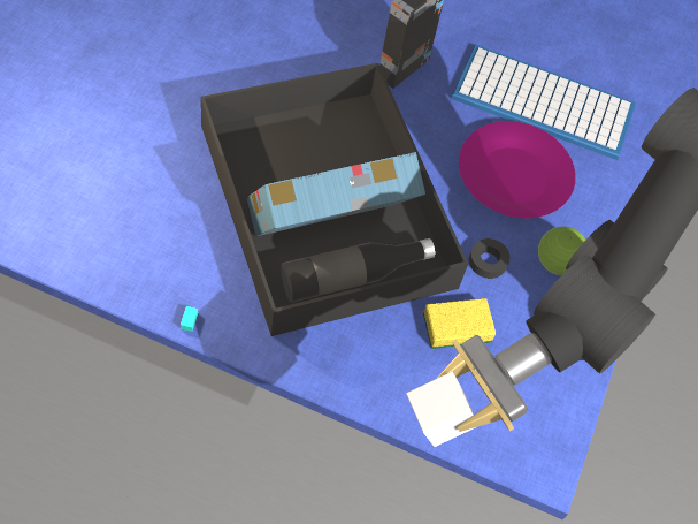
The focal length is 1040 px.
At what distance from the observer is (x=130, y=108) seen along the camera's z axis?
1.70 meters

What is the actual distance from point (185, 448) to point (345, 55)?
0.97m

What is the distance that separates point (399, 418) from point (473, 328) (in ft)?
0.57

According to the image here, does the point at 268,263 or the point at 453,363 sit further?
the point at 268,263

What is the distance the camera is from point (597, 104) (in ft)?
5.88

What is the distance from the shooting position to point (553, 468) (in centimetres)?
145.6

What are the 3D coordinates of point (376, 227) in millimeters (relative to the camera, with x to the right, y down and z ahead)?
(43, -54, 1630)

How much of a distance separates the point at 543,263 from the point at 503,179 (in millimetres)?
180

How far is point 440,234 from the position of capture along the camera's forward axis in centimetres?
159.6

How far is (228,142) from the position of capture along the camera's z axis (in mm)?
1685

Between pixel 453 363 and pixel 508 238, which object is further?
pixel 508 238

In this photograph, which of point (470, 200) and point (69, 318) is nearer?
point (470, 200)

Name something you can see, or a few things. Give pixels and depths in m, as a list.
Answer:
- sponge (458,321): 1.527 m
- keyboard (545,101): 1.782 m
- block (440,408): 1.166 m
- plate (516,169): 1.716 m

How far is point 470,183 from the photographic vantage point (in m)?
1.68

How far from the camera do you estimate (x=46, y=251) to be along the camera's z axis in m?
1.55

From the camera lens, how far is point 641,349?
253.1 cm

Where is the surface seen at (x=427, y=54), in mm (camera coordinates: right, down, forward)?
(136, -360, 1801)

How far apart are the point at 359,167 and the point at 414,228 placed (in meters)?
0.21
